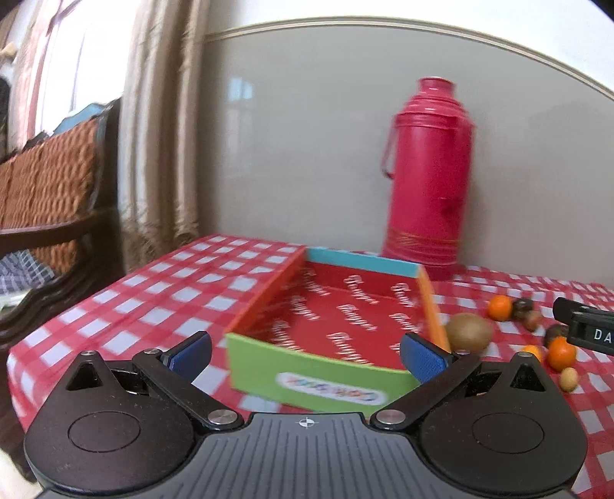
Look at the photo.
From the viewpoint of this photo, point [242, 169] is 669 mm away.
distance from point [538, 256] to point [476, 254] is roughly 181 mm
Relative to the camera, point [511, 255] sits at a depth of 554 mm.
The distance from the camera to point [145, 50] is 470 mm.
Between point [305, 193] and point [179, 394], the one closer to the camera is point [179, 394].
The image puts point [476, 254] at a depth of 580 mm.
